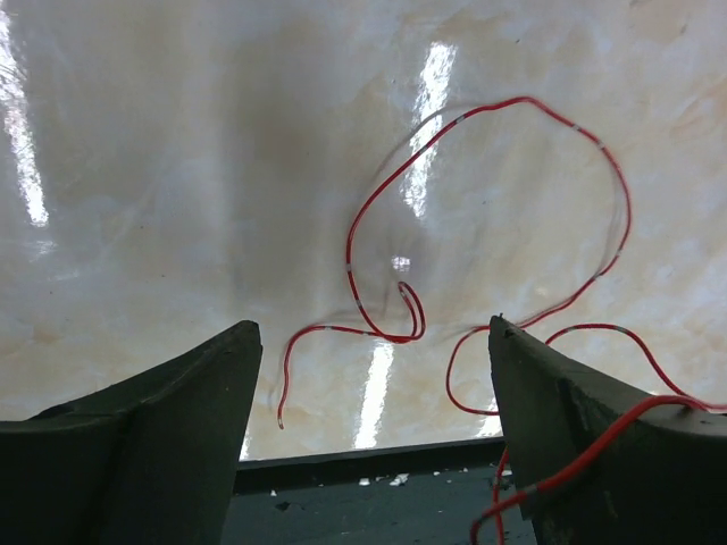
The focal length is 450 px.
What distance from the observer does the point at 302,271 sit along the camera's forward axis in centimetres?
15.7

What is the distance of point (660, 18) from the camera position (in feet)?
0.47

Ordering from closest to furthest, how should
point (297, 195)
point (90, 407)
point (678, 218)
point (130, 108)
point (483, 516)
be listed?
point (90, 407)
point (130, 108)
point (297, 195)
point (678, 218)
point (483, 516)

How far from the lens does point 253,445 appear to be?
0.19 meters

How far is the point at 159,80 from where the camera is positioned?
0.12 m

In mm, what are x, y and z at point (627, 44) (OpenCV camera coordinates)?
(86, -76, 146)

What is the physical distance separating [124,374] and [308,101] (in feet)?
0.38

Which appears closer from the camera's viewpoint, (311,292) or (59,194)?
(59,194)

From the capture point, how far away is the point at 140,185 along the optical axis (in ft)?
0.42

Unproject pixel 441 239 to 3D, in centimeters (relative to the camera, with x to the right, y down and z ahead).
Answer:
(2.7, -1.3, 16.4)

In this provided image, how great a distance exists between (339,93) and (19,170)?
91 mm

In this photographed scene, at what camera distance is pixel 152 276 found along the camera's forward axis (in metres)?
0.14

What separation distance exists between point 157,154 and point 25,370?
90 millimetres

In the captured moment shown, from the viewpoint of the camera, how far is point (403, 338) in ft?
0.60

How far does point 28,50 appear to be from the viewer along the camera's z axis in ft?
0.36

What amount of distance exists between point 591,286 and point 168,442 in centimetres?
17.8

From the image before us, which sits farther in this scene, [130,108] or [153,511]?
[130,108]
